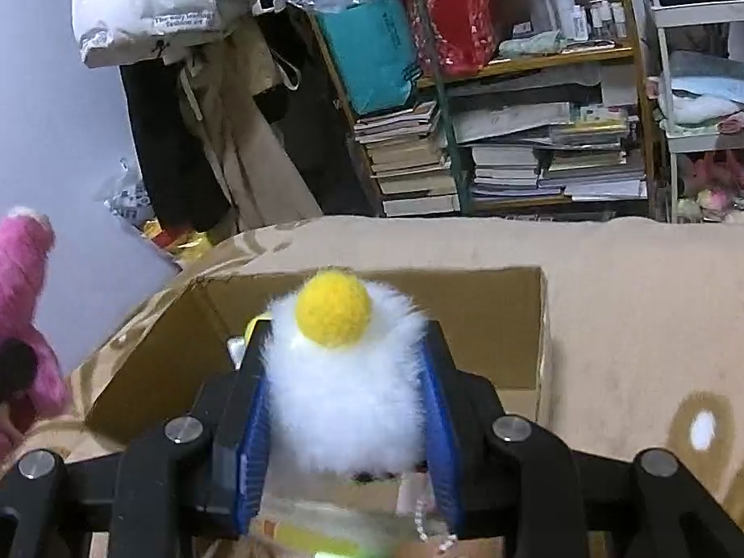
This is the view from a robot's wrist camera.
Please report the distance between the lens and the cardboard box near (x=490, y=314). It's 275 millimetres away.
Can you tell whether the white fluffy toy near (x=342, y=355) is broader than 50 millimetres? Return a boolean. false
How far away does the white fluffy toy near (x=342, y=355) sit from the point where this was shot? 102 millimetres, roughly.
